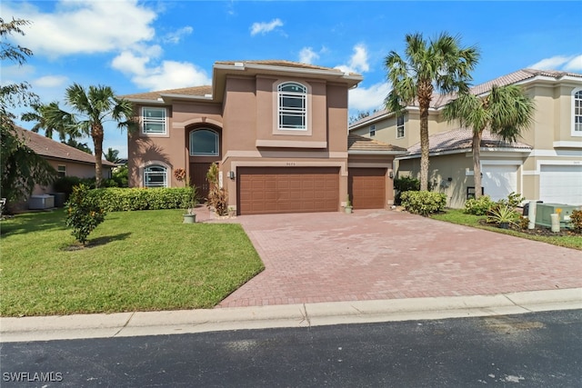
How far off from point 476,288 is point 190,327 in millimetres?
4816

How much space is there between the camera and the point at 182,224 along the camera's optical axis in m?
11.5

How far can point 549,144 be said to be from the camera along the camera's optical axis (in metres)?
17.6

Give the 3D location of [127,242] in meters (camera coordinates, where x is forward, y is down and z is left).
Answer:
(8.63, 1.35, 4.58)

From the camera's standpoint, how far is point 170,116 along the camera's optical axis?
62.4 feet

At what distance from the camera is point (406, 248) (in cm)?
834

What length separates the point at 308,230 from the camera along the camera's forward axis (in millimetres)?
10984

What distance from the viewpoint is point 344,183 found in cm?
1600

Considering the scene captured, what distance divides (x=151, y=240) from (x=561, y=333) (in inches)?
353

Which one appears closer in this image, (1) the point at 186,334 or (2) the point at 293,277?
(1) the point at 186,334

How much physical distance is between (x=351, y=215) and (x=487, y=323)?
34.5 ft

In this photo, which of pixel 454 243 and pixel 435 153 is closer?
pixel 454 243

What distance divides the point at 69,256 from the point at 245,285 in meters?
4.64

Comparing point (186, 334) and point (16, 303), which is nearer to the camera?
point (186, 334)

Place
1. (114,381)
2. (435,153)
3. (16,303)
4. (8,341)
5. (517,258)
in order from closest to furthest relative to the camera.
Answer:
(114,381), (8,341), (16,303), (517,258), (435,153)

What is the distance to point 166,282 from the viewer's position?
18.0 ft

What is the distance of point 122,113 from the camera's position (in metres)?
17.1

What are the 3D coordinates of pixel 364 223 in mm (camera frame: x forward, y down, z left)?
(12602, 1193, -3001)

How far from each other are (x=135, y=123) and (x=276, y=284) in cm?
1632

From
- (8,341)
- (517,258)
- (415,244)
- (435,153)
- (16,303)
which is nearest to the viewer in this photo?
(8,341)

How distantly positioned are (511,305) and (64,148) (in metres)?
29.9

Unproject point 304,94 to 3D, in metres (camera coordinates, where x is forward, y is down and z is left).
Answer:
(14.98, -4.88, -0.64)

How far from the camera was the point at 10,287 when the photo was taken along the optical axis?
17.1ft
